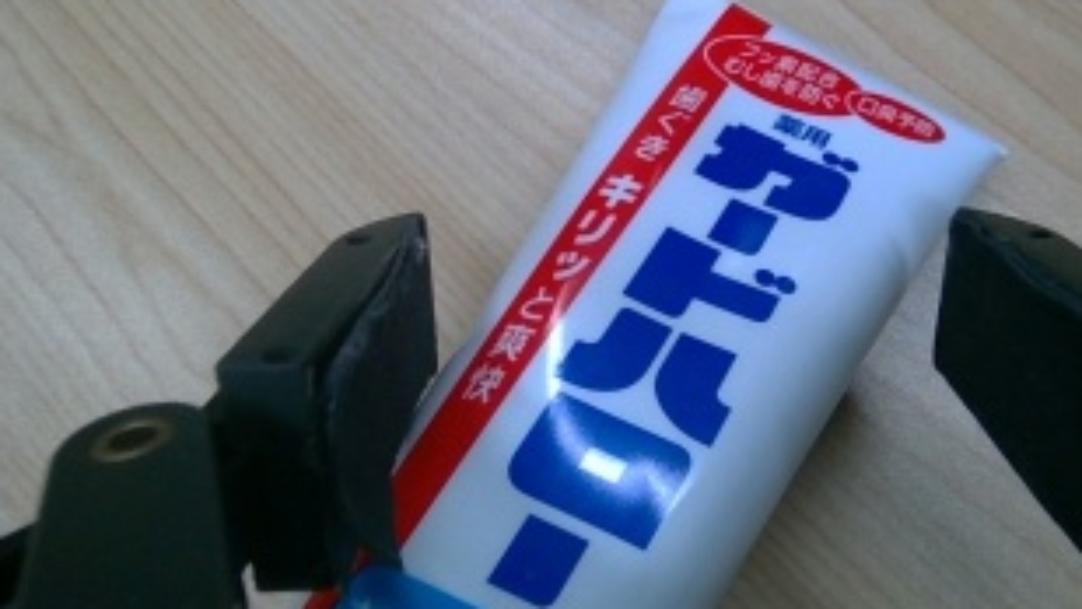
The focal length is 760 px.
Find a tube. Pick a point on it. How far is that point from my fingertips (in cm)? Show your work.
Where the fingertips would meet: at (682, 247), depth ≈ 11.2 cm
Tube: at (705, 309), depth ≈ 9.5 cm
Ahead = object depth - fingertip depth = 9.5 - 11.2 = -1.7 cm
Right of the fingertips ≈ 0.2 cm
Down from the fingertips ≈ 0.7 cm
Distance = √(ahead² + right² + down²) = √((-1.7)² + 0.2² + 0.7²) = 1.8 cm
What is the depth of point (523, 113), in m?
0.133
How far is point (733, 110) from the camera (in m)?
0.112
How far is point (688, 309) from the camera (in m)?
0.095
